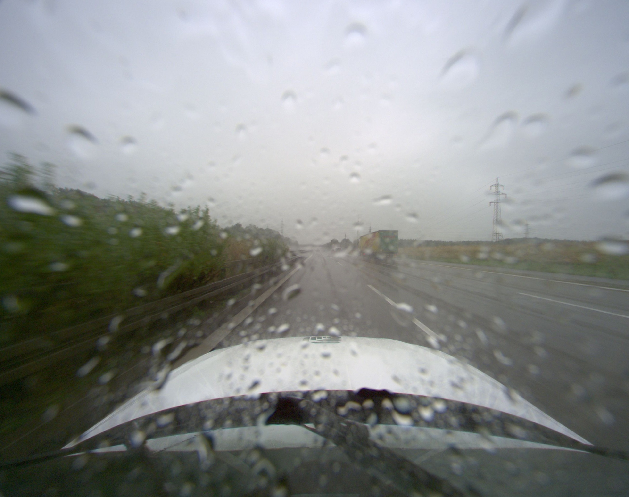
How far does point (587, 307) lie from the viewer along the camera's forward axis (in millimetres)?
5756

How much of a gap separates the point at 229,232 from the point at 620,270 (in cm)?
2025

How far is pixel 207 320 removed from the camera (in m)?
4.72

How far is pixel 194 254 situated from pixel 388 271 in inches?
1084

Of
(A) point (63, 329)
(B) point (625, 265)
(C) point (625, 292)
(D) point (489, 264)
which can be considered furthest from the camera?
(D) point (489, 264)

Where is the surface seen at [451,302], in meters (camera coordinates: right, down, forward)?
(3.54, 1.47, 6.31)

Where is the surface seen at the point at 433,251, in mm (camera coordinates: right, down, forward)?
(19307, 638, 39636)

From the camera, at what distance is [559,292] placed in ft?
24.8

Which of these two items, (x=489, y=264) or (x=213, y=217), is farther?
(x=489, y=264)

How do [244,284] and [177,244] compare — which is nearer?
[177,244]

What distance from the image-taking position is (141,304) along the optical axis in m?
3.31

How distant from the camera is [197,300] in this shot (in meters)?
4.55

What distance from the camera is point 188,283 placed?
14.1ft

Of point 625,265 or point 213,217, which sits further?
point 625,265

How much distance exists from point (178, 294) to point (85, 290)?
1588 mm

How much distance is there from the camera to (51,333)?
2.21 m

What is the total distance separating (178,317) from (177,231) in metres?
1.65

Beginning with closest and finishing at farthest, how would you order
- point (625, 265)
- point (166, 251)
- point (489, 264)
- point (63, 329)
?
point (63, 329), point (166, 251), point (625, 265), point (489, 264)

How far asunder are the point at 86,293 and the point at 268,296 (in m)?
5.39

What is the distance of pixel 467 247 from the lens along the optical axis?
29.9 meters

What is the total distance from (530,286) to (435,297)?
16.2 ft

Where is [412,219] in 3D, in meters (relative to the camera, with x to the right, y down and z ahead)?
(11.50, -3.29, 28.96)

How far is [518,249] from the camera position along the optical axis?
76.3 ft
